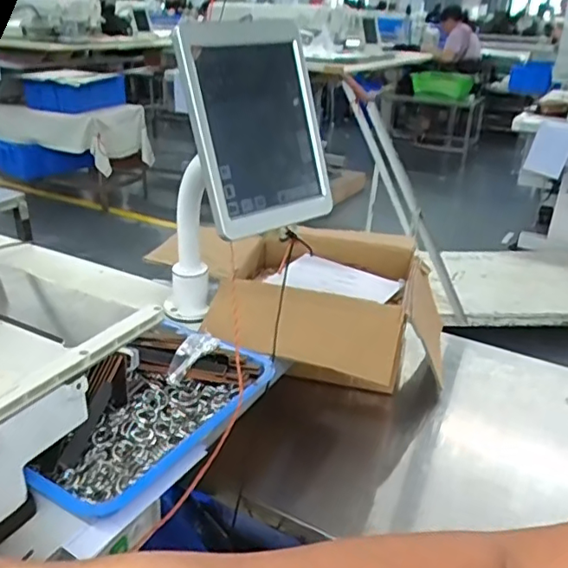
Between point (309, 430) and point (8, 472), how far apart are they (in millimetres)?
448

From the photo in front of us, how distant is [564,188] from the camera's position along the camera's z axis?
2.566 meters

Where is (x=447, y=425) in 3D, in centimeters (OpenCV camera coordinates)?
(22.6, 19.6, 79.6)

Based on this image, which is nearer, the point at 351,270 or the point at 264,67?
the point at 264,67

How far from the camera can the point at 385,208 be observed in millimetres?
2512

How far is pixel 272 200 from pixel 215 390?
21.7 cm

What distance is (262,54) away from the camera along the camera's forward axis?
626 mm

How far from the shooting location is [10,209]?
1.739 meters

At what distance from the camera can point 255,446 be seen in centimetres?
86.3

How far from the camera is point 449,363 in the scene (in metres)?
0.955

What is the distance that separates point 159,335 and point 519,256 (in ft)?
6.704

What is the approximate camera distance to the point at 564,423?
0.825 meters

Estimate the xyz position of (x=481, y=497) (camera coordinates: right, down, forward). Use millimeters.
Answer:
(239, 258, 695)

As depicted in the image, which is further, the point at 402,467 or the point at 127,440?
the point at 402,467

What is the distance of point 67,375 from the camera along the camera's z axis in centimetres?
50.0

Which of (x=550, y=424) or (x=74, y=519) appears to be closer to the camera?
(x=74, y=519)

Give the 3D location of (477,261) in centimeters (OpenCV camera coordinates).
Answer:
(79.8, -9.1, 237.3)

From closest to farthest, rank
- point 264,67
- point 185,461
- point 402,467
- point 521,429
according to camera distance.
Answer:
point 185,461 < point 264,67 < point 402,467 < point 521,429

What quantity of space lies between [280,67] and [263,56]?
0.025 meters

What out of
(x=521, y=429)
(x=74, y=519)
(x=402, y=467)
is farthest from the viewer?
(x=521, y=429)

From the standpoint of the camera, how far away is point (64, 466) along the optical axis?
0.528 metres

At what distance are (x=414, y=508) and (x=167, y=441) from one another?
310mm

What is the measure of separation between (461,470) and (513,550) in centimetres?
45.3
